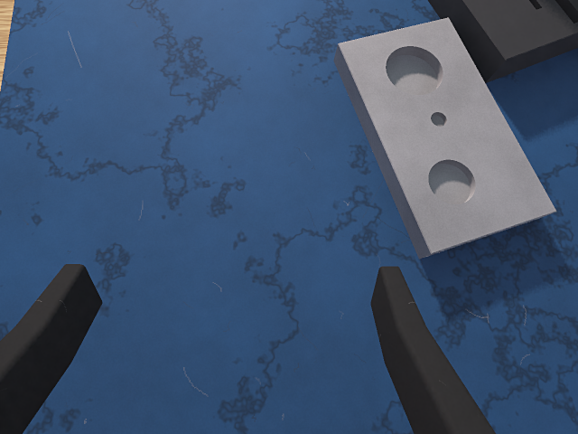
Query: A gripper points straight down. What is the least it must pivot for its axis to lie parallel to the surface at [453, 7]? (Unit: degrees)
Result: 0
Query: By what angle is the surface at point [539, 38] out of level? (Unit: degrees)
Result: 0
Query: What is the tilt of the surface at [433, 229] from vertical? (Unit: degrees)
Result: 90
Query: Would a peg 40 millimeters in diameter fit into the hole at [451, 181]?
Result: No.
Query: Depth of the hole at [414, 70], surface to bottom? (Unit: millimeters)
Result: 8
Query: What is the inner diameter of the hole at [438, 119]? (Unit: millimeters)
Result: 10
